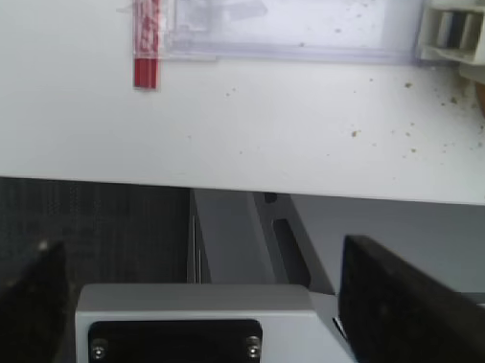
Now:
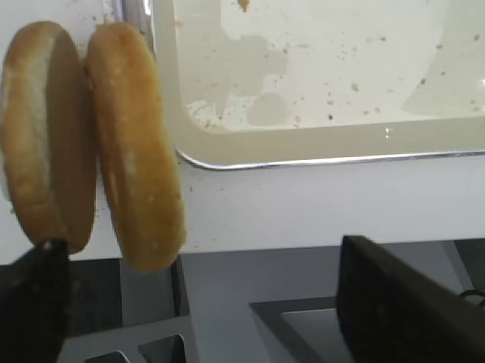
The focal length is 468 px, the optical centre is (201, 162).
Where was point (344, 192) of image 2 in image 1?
out of view
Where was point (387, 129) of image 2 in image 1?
out of view
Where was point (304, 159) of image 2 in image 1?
out of view
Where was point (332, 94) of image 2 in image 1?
out of view
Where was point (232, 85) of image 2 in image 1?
out of view
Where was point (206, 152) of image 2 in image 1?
out of view
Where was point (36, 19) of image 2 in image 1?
out of view
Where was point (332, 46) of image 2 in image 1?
out of view
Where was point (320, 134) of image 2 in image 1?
out of view
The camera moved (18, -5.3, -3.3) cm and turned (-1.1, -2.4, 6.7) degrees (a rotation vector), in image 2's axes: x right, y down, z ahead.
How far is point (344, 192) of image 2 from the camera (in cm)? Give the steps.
In image 1: out of view, so can't triangulate
Depth by eye ≈ 25.1 cm
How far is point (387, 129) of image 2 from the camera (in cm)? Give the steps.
In image 1: out of view, so can't triangulate
Depth by eye ≈ 23.4 cm
